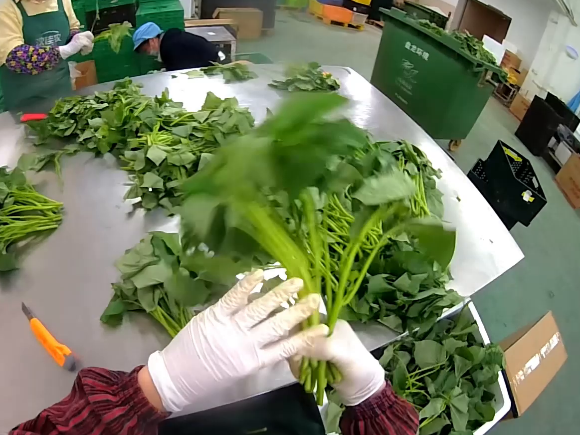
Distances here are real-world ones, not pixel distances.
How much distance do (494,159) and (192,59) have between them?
2.470m

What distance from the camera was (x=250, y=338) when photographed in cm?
24.3

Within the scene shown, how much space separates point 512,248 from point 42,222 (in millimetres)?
1424

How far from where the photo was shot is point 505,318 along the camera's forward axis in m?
1.714

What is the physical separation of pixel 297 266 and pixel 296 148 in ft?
0.411

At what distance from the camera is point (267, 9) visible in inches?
140.72

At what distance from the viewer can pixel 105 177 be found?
2.302 ft

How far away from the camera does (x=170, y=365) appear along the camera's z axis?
23.9 centimetres

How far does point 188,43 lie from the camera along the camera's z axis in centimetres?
178.9

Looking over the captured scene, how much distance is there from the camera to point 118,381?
0.766 ft

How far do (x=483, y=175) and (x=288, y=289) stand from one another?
2803 mm

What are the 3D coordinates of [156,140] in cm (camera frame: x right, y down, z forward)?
(-33.4, -20.2, 71.3)

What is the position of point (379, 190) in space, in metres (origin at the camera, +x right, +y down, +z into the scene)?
(0.112, -0.034, 0.371)

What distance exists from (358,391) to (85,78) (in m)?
2.656

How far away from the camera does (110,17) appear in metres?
1.759

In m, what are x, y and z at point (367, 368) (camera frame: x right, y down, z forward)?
(0.092, 0.167, 0.307)

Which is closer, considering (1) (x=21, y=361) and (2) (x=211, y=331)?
(2) (x=211, y=331)

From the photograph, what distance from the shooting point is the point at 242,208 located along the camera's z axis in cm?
31.8

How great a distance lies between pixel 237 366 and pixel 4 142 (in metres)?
1.218
